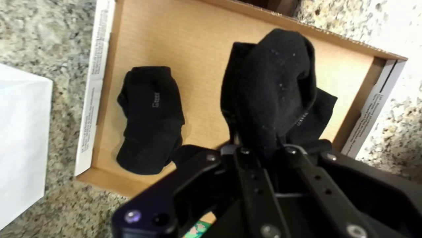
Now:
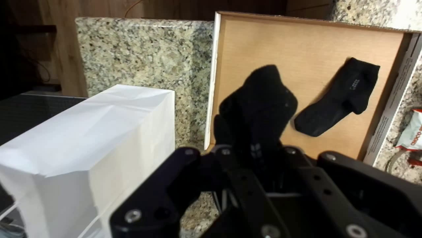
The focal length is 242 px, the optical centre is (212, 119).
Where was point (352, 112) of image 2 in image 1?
hidden
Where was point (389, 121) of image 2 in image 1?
hidden
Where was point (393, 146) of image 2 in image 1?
hidden
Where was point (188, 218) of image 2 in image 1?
on the gripper
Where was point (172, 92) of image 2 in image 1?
[50, 82]
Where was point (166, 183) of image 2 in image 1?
on the gripper
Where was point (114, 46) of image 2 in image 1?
out of view
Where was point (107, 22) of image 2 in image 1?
out of view
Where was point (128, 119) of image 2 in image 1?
out of view
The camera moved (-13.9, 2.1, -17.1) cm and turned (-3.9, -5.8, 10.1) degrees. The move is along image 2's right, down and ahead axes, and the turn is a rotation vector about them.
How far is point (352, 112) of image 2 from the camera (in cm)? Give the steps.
Same point in image 1: hidden, so can't triangulate
Estimated depth: about 56.6 cm
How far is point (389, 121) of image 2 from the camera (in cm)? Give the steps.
Same point in image 1: hidden, so can't triangulate
Estimated depth: about 53.8 cm
